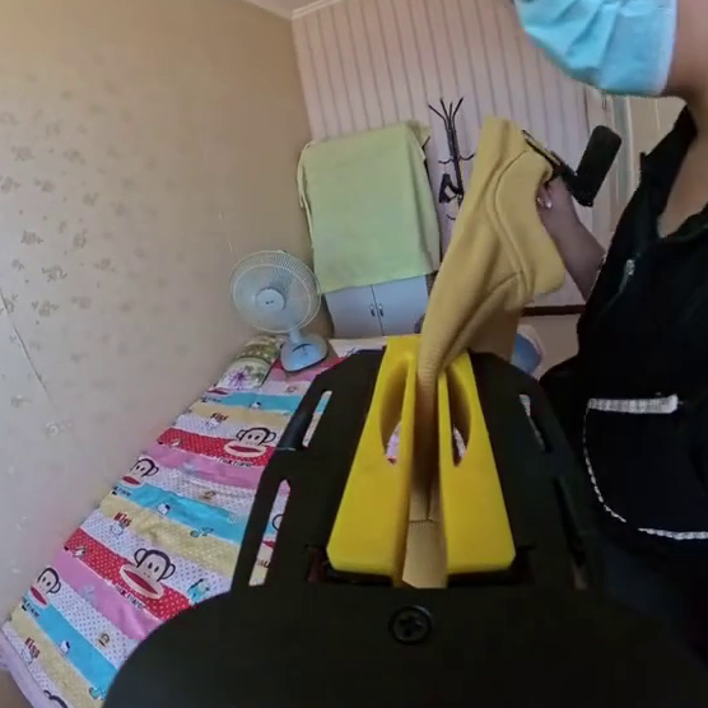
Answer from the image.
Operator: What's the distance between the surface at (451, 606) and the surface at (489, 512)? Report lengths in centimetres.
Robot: Approx. 2.4 centimetres
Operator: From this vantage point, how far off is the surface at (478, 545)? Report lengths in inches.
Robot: Approx. 2.4 inches
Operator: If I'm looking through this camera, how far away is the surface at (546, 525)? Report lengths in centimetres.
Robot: Approx. 6.1 centimetres
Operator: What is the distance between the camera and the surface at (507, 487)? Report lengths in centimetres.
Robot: Approx. 7.0 centimetres
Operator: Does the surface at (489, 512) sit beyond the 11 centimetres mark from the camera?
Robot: No
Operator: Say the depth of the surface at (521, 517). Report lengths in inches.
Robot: Approx. 2.5 inches
